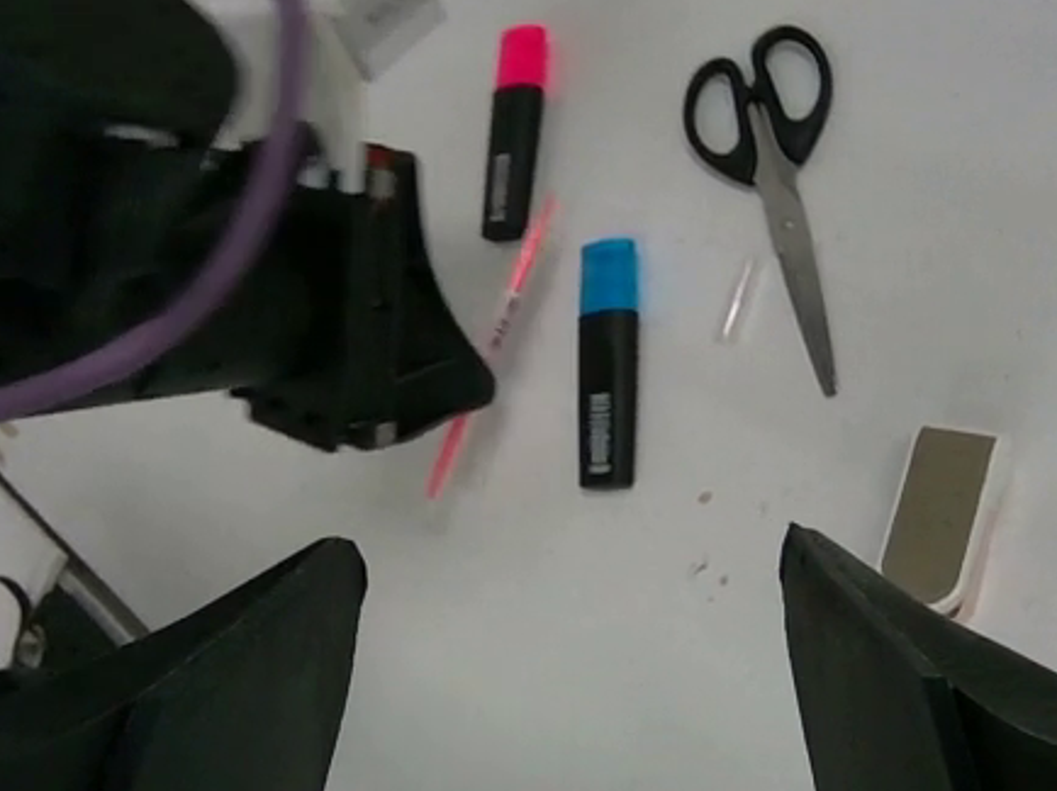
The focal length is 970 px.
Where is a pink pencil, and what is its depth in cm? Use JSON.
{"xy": [546, 210], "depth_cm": 44.4}
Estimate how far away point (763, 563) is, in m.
0.354
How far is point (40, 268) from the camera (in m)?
0.207
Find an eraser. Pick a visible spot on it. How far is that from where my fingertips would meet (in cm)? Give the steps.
Where the fingertips would meet: pixel (569, 554), depth ≈ 14.9 cm
Eraser: pixel (953, 485), depth ≈ 29.4 cm
Ahead = object depth - fingertip depth = 29.4 - 14.9 = 14.5 cm
Right of the fingertips ≈ 11.2 cm
Down from the fingertips ≈ -0.2 cm
Straight-line distance = sqrt(ahead^2 + right^2 + down^2) = sqrt(14.5^2 + 11.2^2 + (-0.2)^2) = 18.3 cm
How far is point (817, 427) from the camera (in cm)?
35.5
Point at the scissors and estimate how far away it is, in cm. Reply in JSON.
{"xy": [770, 149], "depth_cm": 38.6}
